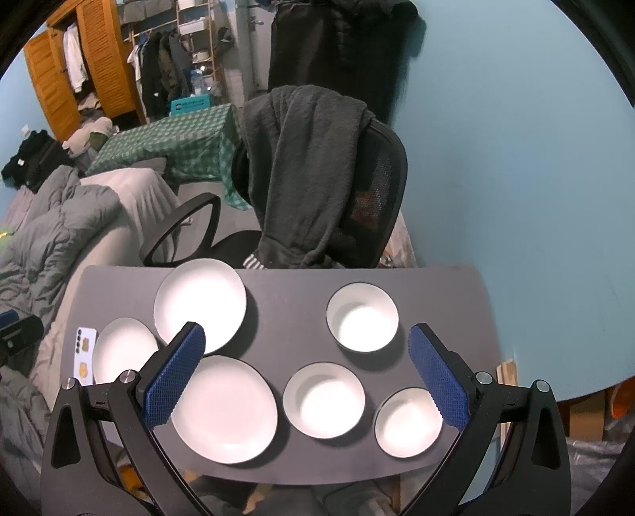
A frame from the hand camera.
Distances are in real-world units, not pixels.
- measured distance point column 258, row 205 to point column 498, row 233: 57 centimeters
- point column 258, row 451 depth value: 26 centimeters
- point column 127, row 164 rearward offset from point column 336, row 348: 83 centimeters
